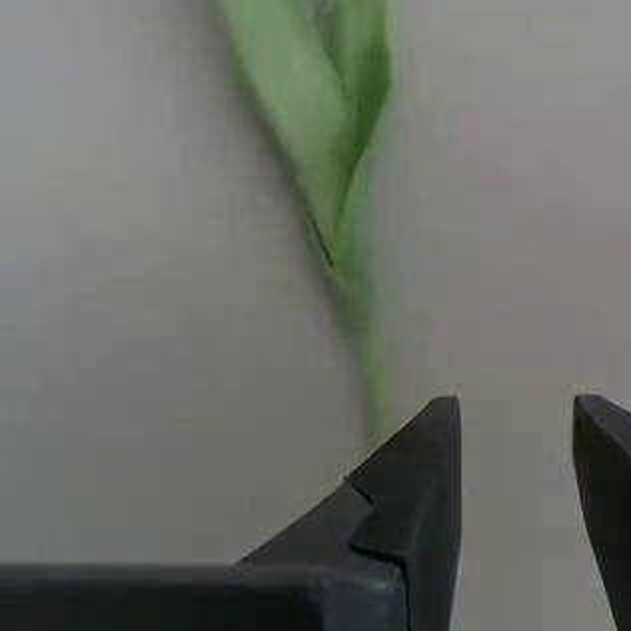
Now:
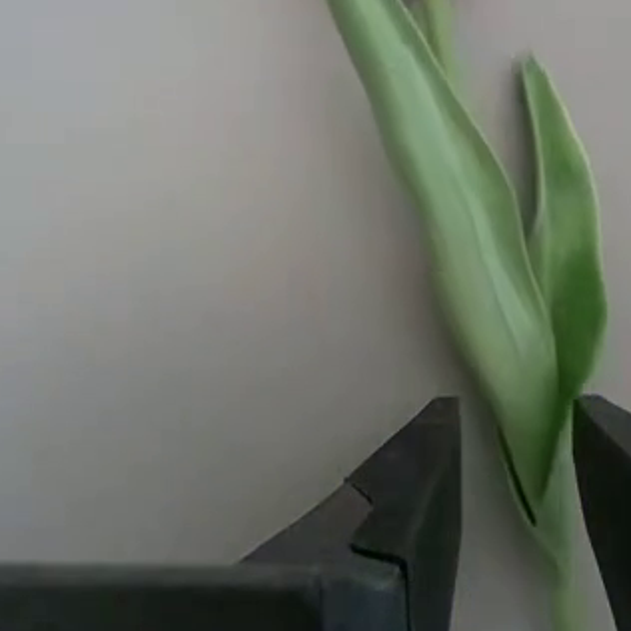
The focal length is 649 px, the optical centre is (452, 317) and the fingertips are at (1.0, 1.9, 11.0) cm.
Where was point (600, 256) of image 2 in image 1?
[390, 44]
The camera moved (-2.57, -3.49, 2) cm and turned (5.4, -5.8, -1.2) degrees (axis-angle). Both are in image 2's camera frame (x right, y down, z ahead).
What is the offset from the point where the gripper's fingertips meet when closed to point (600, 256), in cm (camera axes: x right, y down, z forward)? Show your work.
Same point in image 1: (390, 44)
Lens distortion: small
With the camera's turn undone = (390, 44) rotated by (-5.4, 5.8, 1.2) degrees = (462, 114)
Shift in y = 114 - 256 = -142 px
Pixels from centre = 114 - 317 = -203 px
Depth = (focal length * move down - pixels from centre * move ahead) / shift = (649 * (-3.49) - (-203) * 2) / (-142) = (-2265.01 - (-406)) / (-142) = -1859.01 / (-142) = 13.1 cm
Right of the camera = (x - centre x) * depth / focal length = (600 - 452) * 13.1 / 649 = 3.0 cm
Down from the camera = (y - centre y) * depth / focal length = (256 - 317) * 13.1 / 649 = -1.2 cm
Offset = (right, down, depth) - fingertips = (3.0, -1.2, 13.1) - (1.0, 1.9, 11.0) = (2.0, -3.1, 2.1) cm
Between the fingers? no
